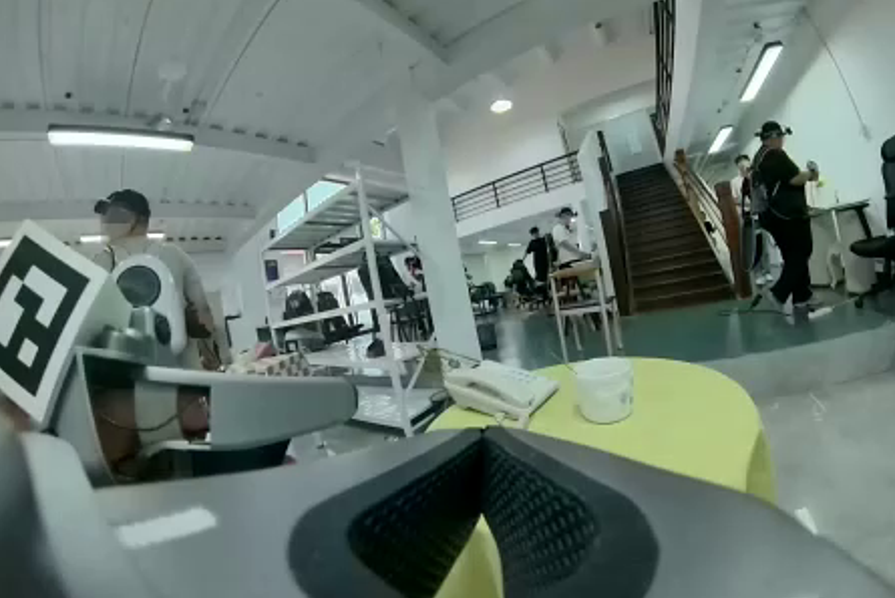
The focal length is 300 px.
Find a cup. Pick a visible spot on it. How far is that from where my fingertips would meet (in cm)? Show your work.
Where the fingertips would meet: at (465, 422), depth ≈ 10.7 cm
Cup: at (602, 389), depth ≈ 44.4 cm
Forward = object depth - fingertip depth = 44.4 - 10.7 = 33.7 cm
Right of the fingertips ≈ 19.2 cm
Down from the fingertips ≈ 12.0 cm
Total distance = √(forward² + right² + down²) = √(33.7² + 19.2² + 12.0²) = 40.6 cm
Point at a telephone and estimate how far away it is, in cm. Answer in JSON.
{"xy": [499, 389], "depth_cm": 55.0}
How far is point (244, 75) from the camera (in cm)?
163.4
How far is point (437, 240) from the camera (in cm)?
216.9
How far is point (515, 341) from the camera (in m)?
3.328
